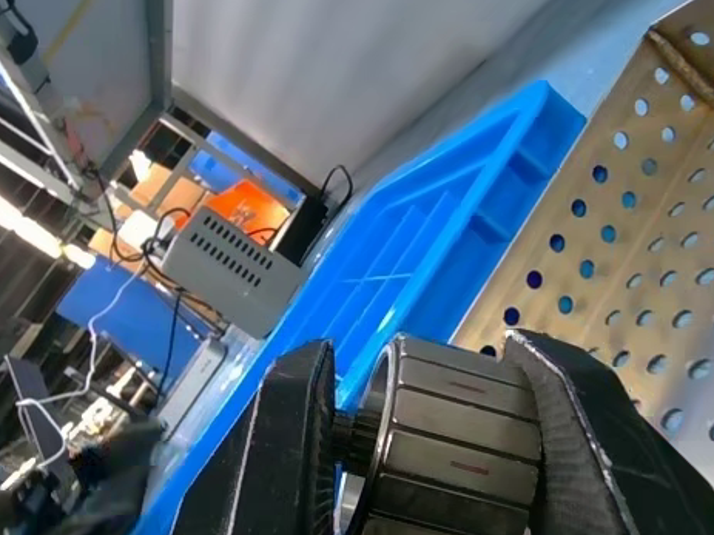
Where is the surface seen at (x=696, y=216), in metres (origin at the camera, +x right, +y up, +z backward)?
(0.108, 0.016, -0.193)

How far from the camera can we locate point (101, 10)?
0.777 metres

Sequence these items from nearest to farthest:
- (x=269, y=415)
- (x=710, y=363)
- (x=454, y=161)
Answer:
(x=269, y=415)
(x=710, y=363)
(x=454, y=161)

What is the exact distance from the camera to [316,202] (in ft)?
3.526

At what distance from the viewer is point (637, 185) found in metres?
0.213

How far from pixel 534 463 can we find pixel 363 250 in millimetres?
355

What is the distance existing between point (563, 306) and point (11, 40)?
603 millimetres

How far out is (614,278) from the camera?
207 millimetres

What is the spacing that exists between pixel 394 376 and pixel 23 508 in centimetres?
36.0

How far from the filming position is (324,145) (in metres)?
1.136

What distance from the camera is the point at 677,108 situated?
0.718ft

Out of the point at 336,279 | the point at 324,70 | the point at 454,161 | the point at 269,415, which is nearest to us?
the point at 269,415

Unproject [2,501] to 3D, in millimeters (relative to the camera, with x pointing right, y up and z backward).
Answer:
(-209, -138, -348)

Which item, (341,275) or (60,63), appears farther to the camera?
(60,63)

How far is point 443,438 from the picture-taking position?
82 mm

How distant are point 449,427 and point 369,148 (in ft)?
3.263

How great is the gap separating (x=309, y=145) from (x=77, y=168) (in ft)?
1.356

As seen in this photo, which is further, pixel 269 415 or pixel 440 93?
pixel 440 93

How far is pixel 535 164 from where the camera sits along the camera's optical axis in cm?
20.5

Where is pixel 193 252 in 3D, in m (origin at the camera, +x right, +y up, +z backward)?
(-0.205, 0.018, -0.766)

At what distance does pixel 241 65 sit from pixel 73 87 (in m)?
0.308

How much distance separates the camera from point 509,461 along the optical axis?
0.081m

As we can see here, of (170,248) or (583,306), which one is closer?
(583,306)
